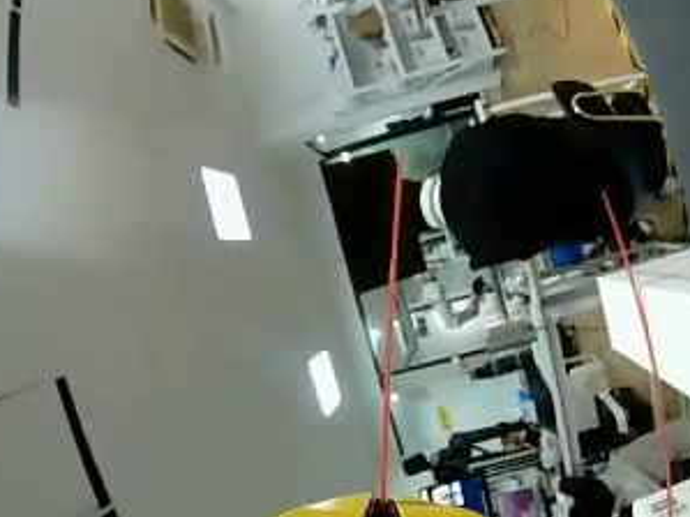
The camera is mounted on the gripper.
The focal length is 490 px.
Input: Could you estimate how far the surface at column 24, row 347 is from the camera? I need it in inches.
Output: 64.3 in.
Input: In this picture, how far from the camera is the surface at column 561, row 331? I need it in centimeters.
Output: 423.5 cm.
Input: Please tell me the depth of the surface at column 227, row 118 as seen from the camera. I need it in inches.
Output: 167.8 in.
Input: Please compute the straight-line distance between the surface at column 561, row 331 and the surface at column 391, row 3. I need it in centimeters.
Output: 356.6 cm.
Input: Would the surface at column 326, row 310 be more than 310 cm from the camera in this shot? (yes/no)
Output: Yes.
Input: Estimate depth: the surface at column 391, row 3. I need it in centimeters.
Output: 427.8 cm.
